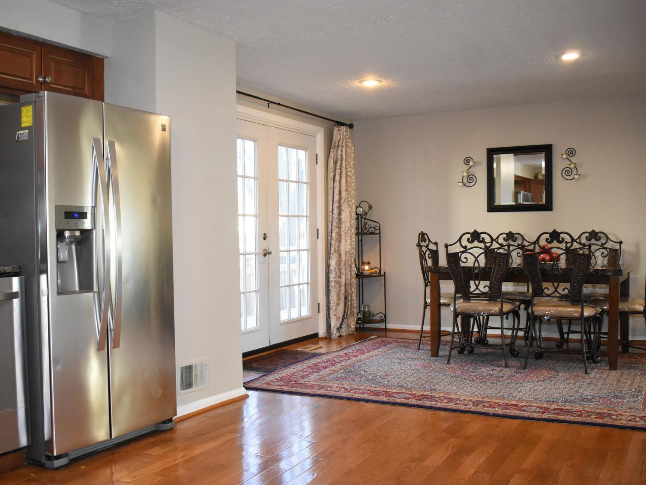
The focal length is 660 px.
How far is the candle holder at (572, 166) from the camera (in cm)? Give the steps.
Endpoints: (566, 148), (572, 180)
Real size ~ 30.4 cm
Apparent size = sqrt((572 - 566)**2 + (180 - 148)**2) = 33 px
Depth = focal length * real size / apparent size = 660 * 30.4 / 33 = 608.0 cm
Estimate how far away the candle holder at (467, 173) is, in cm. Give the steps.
Endpoints: (470, 156), (464, 186)
Real size ~ 31.5 cm
Apparent size = sqrt((470 - 464)**2 + (186 - 156)**2) = 31 px
Depth = focal length * real size / apparent size = 660 * 31.5 / 31 = 670.6 cm
